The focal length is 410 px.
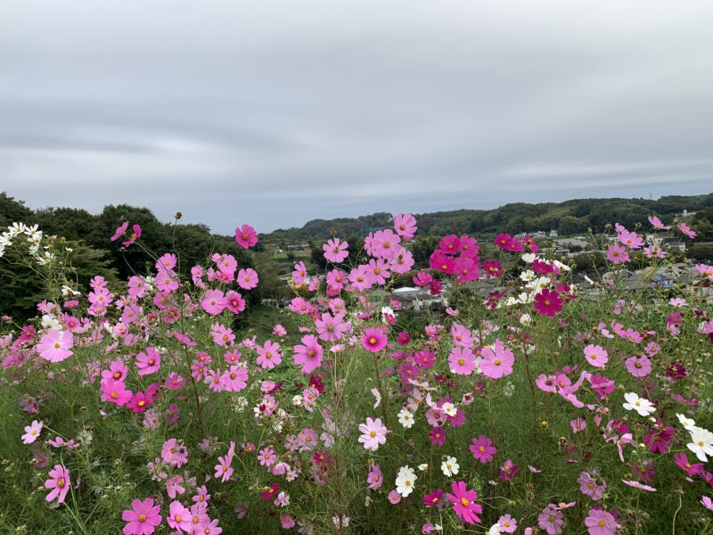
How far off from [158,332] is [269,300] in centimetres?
81

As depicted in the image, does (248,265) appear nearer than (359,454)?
No

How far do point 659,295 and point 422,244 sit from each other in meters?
1.86

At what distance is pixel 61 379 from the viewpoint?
2.09m

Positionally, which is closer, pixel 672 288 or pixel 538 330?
pixel 538 330

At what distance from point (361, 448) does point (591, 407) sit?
2.64 feet

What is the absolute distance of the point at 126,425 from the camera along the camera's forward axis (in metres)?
1.82

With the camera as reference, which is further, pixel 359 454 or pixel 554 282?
pixel 554 282

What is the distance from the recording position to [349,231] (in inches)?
95.1

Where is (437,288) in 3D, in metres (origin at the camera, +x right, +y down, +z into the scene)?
(0.35, 0.09, 1.79)

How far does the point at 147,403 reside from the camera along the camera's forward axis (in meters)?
1.53

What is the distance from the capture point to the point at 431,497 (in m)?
1.30

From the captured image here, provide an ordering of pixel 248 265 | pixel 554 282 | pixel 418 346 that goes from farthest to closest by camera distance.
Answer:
1. pixel 248 265
2. pixel 554 282
3. pixel 418 346

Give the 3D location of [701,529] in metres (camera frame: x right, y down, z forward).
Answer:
(1.08, 0.82, 1.29)

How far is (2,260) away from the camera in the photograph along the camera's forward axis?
32.2 feet

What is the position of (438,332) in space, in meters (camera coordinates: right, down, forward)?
(0.42, 0.33, 2.08)

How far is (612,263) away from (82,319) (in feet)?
9.63

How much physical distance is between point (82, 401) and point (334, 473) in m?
1.41

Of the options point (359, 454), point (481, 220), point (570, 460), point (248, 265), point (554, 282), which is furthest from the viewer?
point (248, 265)

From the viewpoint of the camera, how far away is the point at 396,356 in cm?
183

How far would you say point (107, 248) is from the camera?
17719 millimetres

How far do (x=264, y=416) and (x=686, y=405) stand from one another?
1.65m

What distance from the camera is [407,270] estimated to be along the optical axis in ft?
5.24
